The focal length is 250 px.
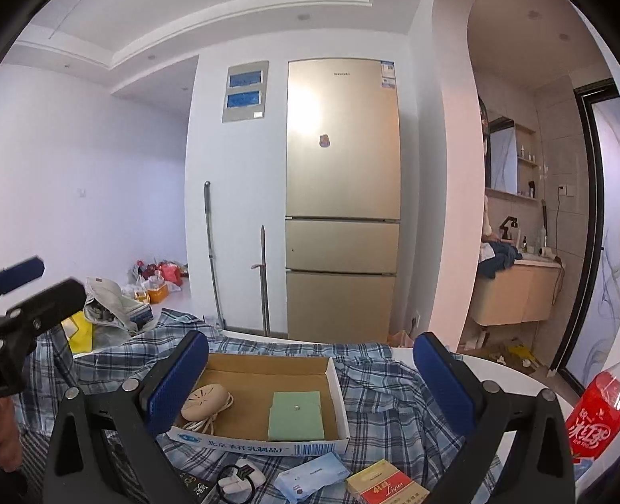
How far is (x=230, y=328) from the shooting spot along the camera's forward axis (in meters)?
1.872

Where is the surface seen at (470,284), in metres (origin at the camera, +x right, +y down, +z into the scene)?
(0.869, 0.166, 1.120)

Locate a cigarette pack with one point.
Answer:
(386,489)

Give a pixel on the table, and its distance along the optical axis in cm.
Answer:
[501, 374], 33.9 cm

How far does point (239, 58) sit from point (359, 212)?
158.8cm

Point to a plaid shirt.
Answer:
(390, 399)

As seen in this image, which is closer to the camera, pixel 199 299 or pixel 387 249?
pixel 387 249

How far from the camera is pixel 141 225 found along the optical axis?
2.591 metres

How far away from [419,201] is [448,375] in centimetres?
161.5

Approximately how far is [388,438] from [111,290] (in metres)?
0.665

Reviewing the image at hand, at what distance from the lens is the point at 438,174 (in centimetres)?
115.5

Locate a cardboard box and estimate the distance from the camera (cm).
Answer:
[266, 445], 21.6 cm

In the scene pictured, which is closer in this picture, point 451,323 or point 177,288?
point 451,323

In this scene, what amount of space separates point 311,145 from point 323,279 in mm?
616

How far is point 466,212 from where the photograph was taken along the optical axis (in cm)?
105.5

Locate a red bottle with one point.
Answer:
[599,411]

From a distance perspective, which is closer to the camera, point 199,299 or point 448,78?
point 448,78

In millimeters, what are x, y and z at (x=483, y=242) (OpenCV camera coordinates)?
(962, -62, 1118)

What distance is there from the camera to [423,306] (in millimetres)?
1320

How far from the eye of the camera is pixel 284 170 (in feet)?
5.166

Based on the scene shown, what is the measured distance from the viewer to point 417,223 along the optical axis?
5.028ft

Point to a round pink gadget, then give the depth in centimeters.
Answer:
[205, 401], 26.5 centimeters

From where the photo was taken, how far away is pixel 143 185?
2548mm
